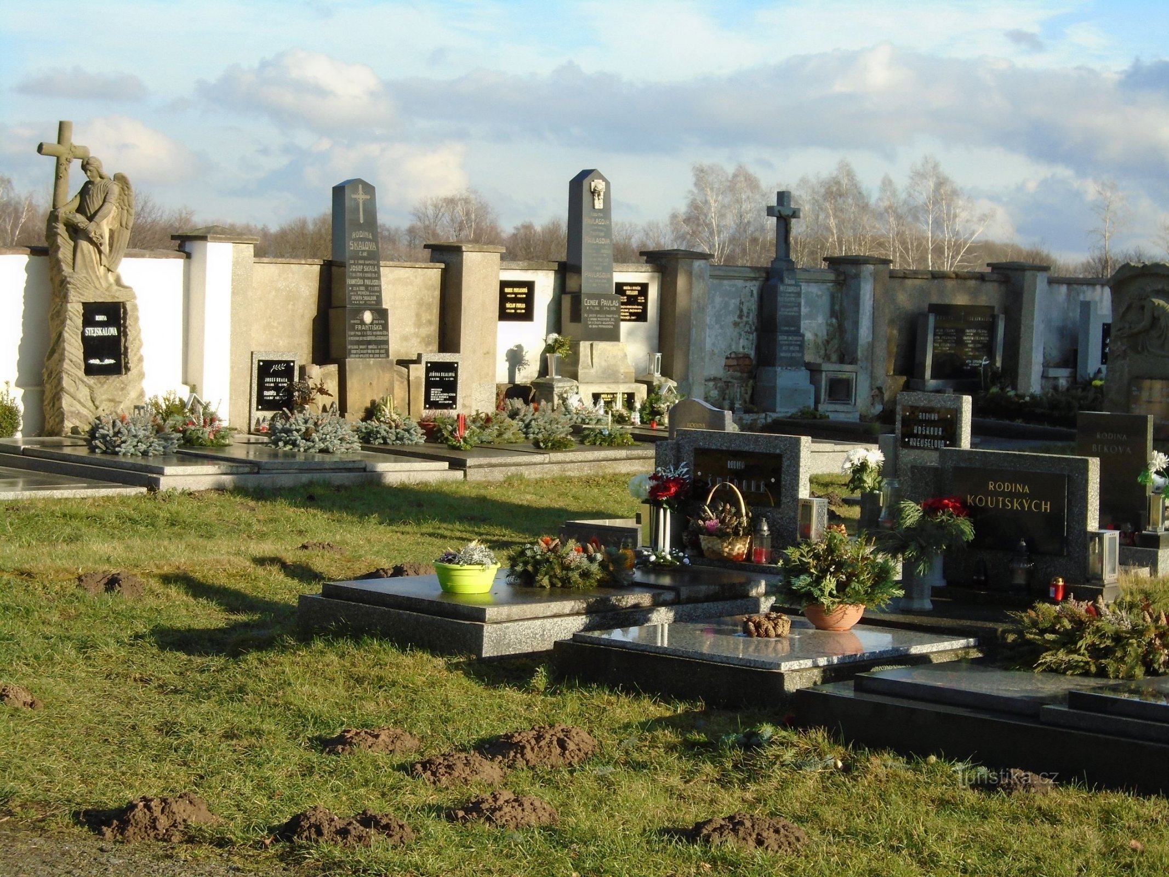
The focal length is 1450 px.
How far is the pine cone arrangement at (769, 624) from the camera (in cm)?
780.1
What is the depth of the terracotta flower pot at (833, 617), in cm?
800.8
